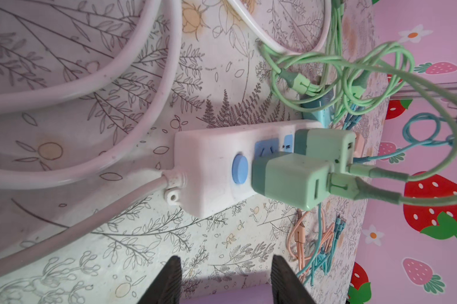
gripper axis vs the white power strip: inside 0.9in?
No.
